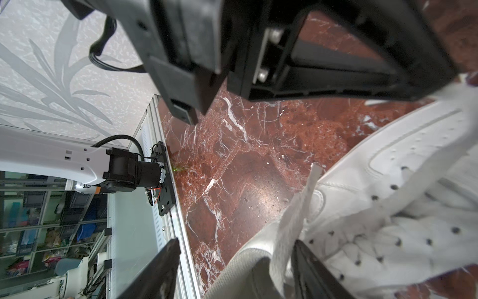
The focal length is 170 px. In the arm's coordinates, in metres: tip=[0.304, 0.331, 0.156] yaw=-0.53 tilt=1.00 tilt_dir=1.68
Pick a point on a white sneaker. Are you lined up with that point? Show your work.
White sneaker: pixel (381, 252)
Where the gripper would land if lowered straight down: (315, 222)
Error right in the image: about 0.061 m
Error up in the image: about -0.005 m
Image right, in the arm's axes = (cos(yaw), sin(yaw)) = (cos(-0.53), sin(-0.53)) = (0.863, -0.506)
Image up, in the arm's axes = (-sin(yaw), cos(yaw)) = (0.506, 0.863)
Move = error right * image right + error up * image up = 0.061 * (0.863, -0.506) + (-0.005) * (0.506, 0.863) = (0.050, -0.035) m
Target = tip + move = (0.304, 0.331) + (0.050, -0.035) = (0.354, 0.296) m
Length of the move = sqrt(0.050^2 + (-0.035)^2) = 0.061 m
Lined up (within 0.02 m)? 0.061 >= 0.02, so no
